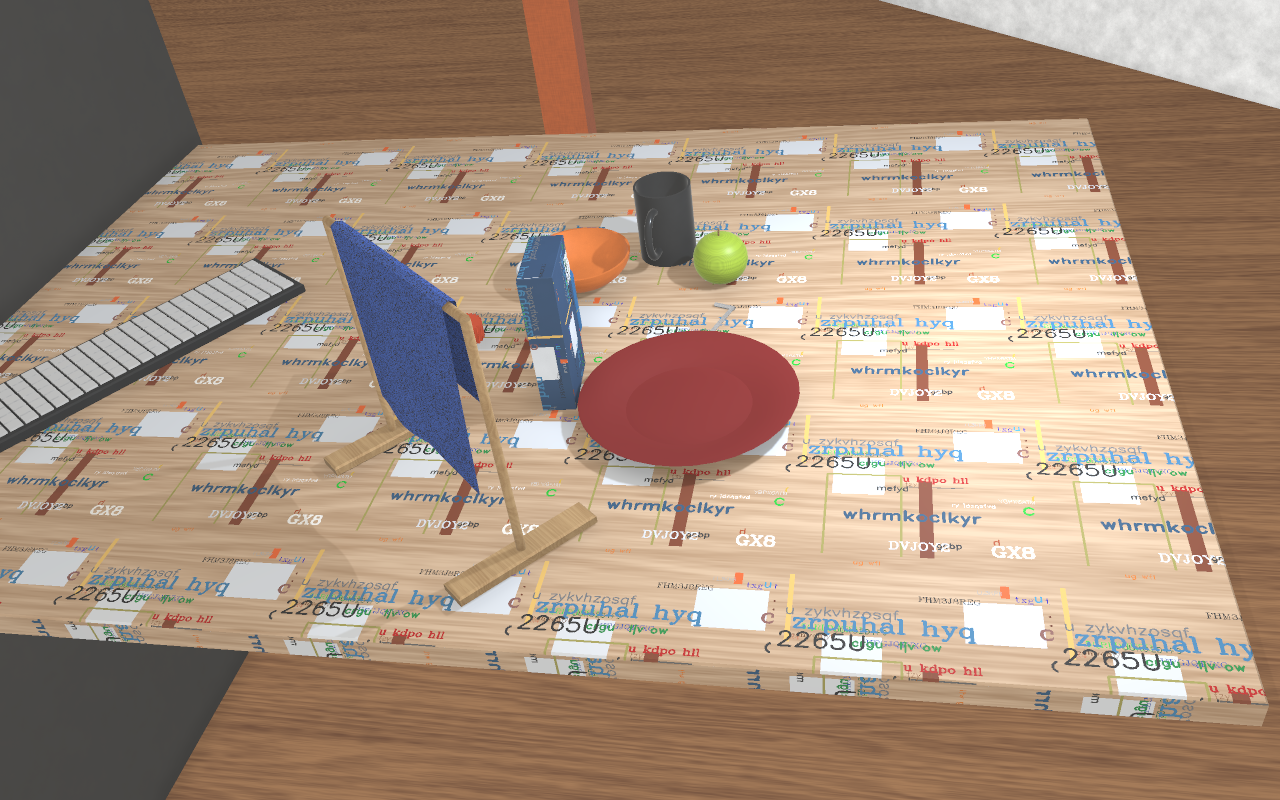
**How far from the box at (551, 321) is the mug at (665, 218), in meters? Digits only.**
0.32

**is the camera less than 2m away from the keyboard at (138, 348)**
Yes.

**Find the distance between the surface at (2, 403) and the keyboard at (138, 348). (Unit: meters) Digits only.**
0.17

**How do the surface at (1169, 0) and the plate at (688, 398) compare, which is closer to the camera?**
plate at (688, 398)

**What's the z-distance of the box at (551, 321) from the camera, in meters? Digits only.**
1.20

